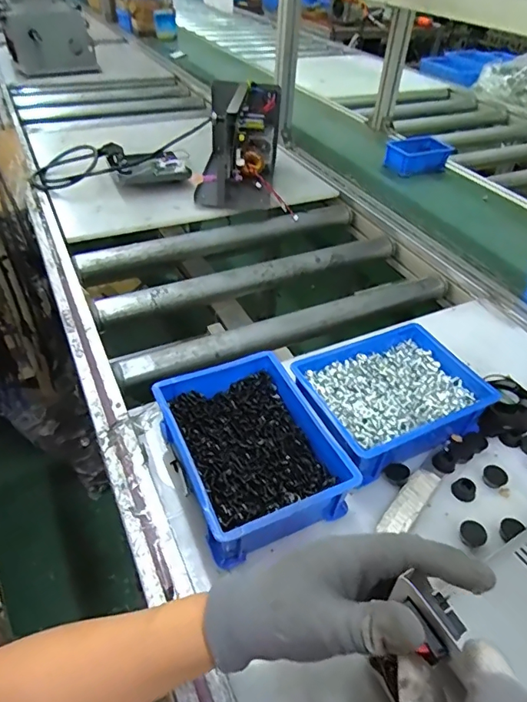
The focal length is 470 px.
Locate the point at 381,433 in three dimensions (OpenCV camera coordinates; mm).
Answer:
(125, 87, 494)

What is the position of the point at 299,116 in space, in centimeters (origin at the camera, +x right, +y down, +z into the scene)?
(11.4, -73.5, 146.3)

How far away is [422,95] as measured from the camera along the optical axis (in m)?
1.879

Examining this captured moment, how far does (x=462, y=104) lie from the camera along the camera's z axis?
1.816 m

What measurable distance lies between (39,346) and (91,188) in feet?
1.453

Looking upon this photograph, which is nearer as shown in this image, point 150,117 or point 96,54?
point 150,117

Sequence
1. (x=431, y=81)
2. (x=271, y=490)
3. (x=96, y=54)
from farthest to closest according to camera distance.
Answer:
(x=96, y=54) > (x=431, y=81) > (x=271, y=490)

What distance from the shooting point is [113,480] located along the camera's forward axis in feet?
1.615

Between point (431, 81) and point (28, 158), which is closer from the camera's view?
point (28, 158)

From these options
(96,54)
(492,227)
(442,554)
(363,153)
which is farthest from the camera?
(96,54)

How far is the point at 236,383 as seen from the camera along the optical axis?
554 mm

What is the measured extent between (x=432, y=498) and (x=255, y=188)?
0.754 m

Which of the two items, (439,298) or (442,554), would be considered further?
(439,298)

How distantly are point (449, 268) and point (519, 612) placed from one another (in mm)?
630

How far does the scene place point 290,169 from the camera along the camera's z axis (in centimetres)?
115.9

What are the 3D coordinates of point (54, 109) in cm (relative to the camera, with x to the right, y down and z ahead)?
(-69.8, -80.6, 155.8)

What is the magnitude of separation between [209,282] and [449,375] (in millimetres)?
432

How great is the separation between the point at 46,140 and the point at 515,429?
143.0 centimetres

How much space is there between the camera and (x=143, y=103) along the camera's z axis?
62.15 inches

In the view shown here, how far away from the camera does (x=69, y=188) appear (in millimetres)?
1047

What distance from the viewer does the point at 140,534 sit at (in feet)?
1.472

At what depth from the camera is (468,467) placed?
1.735 ft

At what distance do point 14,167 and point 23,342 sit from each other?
42.6cm
